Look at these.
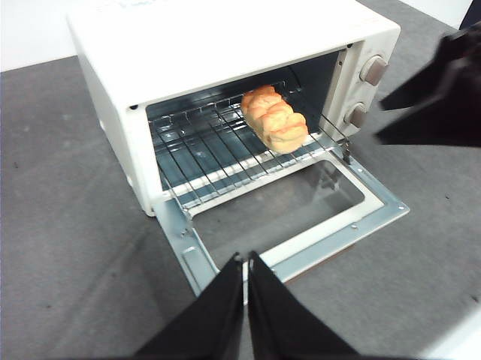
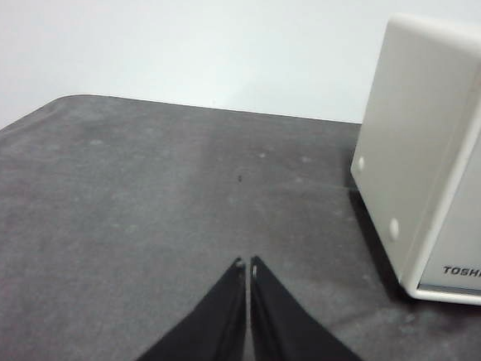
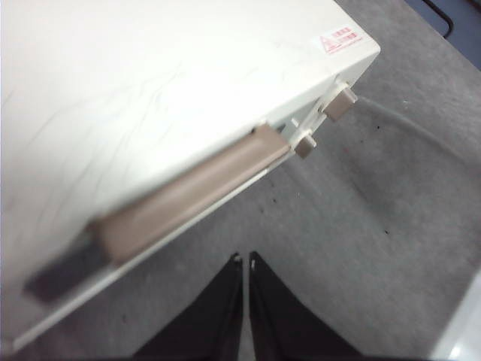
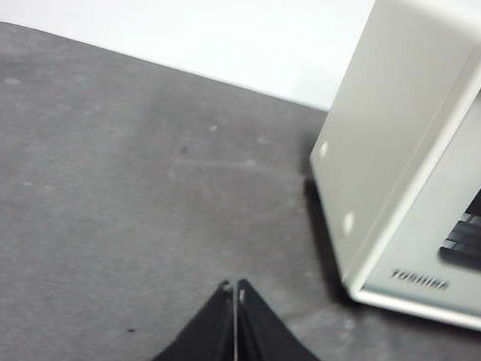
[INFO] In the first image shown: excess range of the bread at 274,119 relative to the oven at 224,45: 5.9 centimetres
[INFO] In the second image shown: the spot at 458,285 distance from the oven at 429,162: 9.5 centimetres
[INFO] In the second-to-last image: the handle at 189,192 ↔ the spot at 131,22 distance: 12.5 centimetres
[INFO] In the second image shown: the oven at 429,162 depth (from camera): 25.3 centimetres
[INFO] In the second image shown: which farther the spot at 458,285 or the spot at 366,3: The spot at 366,3
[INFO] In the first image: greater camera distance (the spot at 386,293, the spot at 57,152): The spot at 57,152
